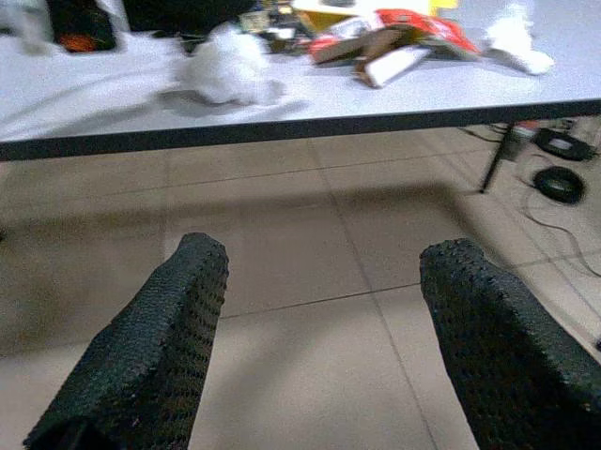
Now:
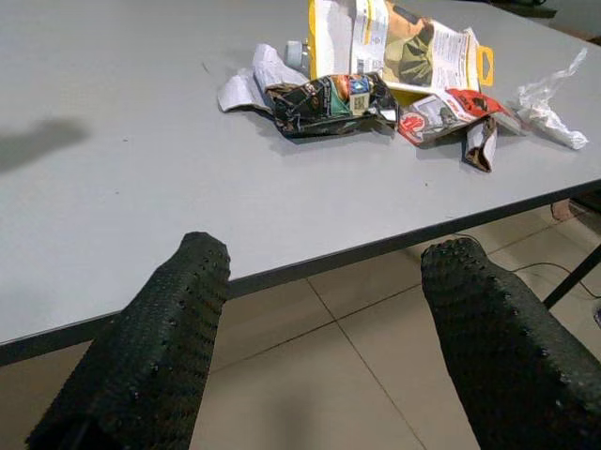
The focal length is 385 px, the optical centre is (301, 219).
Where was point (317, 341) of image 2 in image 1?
[352, 307]
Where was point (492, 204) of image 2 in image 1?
[343, 114]
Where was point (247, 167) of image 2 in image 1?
[128, 73]
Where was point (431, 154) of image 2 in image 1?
[325, 72]
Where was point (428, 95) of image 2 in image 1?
[355, 17]
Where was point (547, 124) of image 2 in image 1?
[499, 44]
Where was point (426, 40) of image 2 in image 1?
out of view
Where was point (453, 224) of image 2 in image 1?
[285, 128]
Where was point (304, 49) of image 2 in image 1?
out of view
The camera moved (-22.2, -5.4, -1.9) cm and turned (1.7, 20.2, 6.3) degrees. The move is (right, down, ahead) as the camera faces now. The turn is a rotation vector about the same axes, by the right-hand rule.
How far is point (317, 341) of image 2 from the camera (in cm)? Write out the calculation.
Match in image 1: (352, 307)
Lens distortion: small
With the camera's turn undone = (352, 307) rotated by (-1.7, -20.2, -6.3) degrees = (225, 322)
Shift in x = 225 - 317 = -92 px
Pixels from centre = 225 - 301 = -76 px
Depth = (focal length · move right - pixels from centre · move ahead) / shift = (385 · (-22.2) - (-76) · (-1.9)) / (-92) = (-8547 - 144.4) / (-92) = -8691.4 / (-92) = 94.5 cm
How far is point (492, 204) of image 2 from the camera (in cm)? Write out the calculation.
Match in image 1: (343, 114)
Lens distortion: small
With the camera's turn undone = (343, 114) rotated by (-1.7, -20.2, -6.3) degrees = (194, 127)
Shift in x = 194 - 492 = -298 px
Pixels from centre = 194 - 301 = -107 px
Depth = (focal length · move right - pixels from centre · move ahead) / shift = (385 · (-22.2) - (-107) · (-1.9)) / (-298) = (-8547 - 203.3) / (-298) = -8750.3 / (-298) = 29.4 cm
